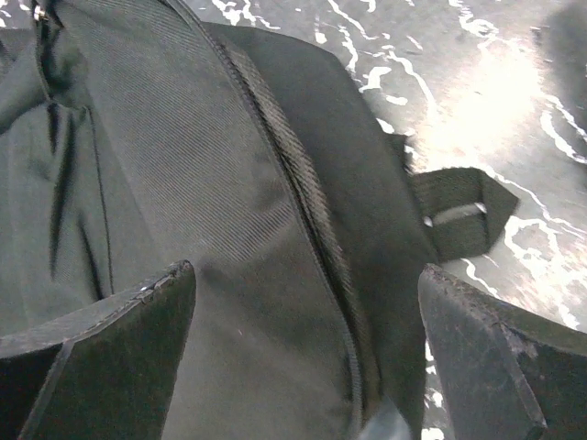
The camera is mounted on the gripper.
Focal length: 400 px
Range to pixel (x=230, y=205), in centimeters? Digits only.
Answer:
14.7
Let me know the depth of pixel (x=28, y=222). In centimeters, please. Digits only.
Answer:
25.1
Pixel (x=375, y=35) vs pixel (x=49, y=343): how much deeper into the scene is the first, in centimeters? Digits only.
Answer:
17.9
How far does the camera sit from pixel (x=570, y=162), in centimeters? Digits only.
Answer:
21.7
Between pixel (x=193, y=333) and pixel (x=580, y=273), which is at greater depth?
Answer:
pixel (x=580, y=273)
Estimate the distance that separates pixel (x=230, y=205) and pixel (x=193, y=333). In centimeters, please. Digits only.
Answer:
6.1
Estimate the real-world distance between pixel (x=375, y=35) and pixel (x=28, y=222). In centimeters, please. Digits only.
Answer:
24.8
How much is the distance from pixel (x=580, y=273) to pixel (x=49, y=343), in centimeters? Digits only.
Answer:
25.8
